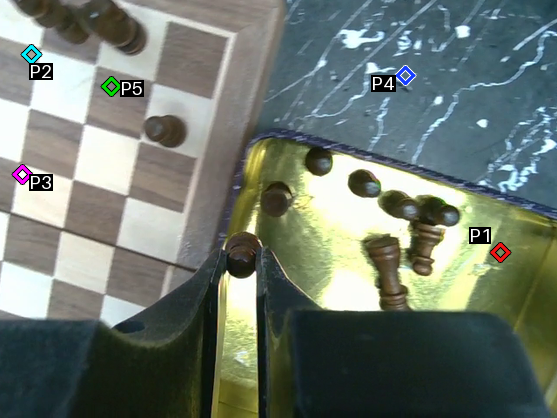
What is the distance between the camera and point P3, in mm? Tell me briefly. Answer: 194 millimetres.
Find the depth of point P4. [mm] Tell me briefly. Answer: Roughly 205 millimetres.
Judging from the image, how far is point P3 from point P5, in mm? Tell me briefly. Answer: Somewhere around 69 millimetres.
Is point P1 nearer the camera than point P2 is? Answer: No.
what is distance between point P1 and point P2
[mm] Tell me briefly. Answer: Just about 270 millimetres.
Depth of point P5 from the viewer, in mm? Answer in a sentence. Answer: It's 186 millimetres away.
